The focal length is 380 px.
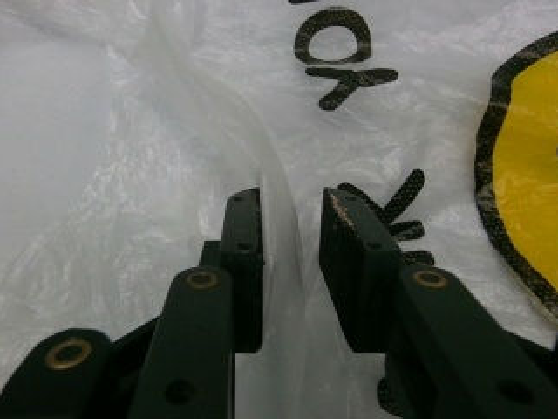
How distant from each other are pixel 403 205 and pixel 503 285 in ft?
0.13

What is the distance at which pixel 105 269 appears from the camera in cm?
12.4

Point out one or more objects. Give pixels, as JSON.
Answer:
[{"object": "bag", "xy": [288, 210]}]

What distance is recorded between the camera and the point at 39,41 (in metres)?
0.16

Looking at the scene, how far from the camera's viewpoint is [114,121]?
5.88 inches

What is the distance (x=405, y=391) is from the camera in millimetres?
72

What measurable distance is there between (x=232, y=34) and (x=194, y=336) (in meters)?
0.14

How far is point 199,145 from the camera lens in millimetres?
148

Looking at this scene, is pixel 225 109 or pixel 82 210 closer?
pixel 82 210

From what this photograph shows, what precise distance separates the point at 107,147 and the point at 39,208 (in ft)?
0.12

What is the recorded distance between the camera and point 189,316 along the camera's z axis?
6.5 cm

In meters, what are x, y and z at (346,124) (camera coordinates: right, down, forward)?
(0.027, -0.034, 0.154)

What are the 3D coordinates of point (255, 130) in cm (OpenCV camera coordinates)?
(-1.0, -3.2, 15.0)

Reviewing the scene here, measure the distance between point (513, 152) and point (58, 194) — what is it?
15.9 centimetres

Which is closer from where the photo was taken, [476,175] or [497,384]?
[497,384]

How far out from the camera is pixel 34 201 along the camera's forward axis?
118 mm

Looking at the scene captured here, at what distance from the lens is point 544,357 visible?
68 millimetres

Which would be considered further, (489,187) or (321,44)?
(321,44)
